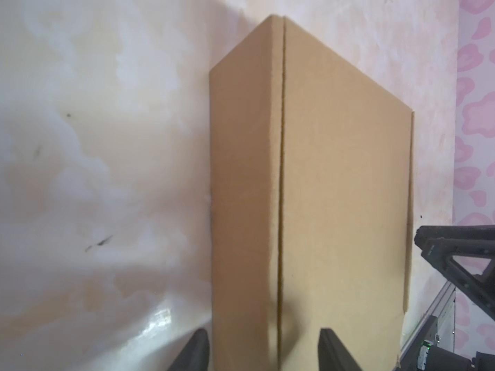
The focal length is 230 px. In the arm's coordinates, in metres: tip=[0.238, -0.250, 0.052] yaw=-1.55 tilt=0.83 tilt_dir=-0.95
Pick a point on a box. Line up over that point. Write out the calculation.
Box: pixel (312, 129)
Where the gripper would land: (251, 337)
Gap right in the picture ~ 0.026 m
Gap up in the picture ~ 0.083 m
Picture right, in the arm's axes = (cos(yaw), sin(yaw)) = (cos(-1.55), sin(-1.55)) = (0.021, -1.000)
Picture up, in the arm's axes = (-sin(yaw), cos(yaw)) = (1.000, 0.021)
Move = gap right * picture right + gap up * picture up = 0.026 * (0.021, -1.000) + 0.083 * (1.000, 0.021) = (0.084, -0.024) m
Target = tip + move = (0.238, -0.250) + (0.084, -0.024) = (0.322, -0.274) m
Distance to move = sqrt(0.084**2 + (-0.024)**2) = 0.087 m
Lined up already (within 0.02 m)? 0.087 >= 0.02, so no
